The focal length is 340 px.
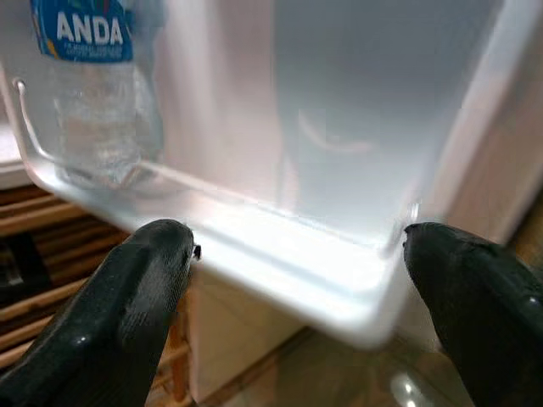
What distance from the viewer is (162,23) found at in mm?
239

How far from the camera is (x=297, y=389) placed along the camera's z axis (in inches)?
34.30

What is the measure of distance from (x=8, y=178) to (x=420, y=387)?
971 millimetres

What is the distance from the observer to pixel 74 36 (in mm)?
207

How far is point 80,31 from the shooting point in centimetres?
20.7

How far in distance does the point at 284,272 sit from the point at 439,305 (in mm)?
114

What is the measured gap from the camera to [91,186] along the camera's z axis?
26.3 centimetres

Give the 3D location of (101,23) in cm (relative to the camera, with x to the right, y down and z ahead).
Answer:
(-10.6, -11.2, 21.2)

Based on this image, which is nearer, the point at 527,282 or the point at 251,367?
the point at 527,282

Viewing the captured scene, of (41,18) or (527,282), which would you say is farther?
(41,18)

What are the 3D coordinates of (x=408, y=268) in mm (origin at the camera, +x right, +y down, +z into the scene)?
(41, 20, 101)

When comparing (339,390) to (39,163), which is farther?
(339,390)

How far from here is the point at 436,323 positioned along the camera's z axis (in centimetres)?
8.7

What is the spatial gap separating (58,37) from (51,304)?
1.292ft

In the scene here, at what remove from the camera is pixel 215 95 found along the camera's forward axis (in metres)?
0.252

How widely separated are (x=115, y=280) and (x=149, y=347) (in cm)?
1.8

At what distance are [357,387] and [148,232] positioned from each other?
94.8 cm

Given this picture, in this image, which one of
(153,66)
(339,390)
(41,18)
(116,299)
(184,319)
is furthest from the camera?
(339,390)

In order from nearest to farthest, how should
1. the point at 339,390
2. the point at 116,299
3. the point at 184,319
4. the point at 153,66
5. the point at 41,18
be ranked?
the point at 116,299, the point at 41,18, the point at 153,66, the point at 184,319, the point at 339,390

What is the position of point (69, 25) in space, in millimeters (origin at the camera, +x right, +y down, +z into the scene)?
(-121, -105, 203)

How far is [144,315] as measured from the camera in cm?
6.7

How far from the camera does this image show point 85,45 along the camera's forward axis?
0.214 m

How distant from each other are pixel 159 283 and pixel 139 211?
0.618 ft
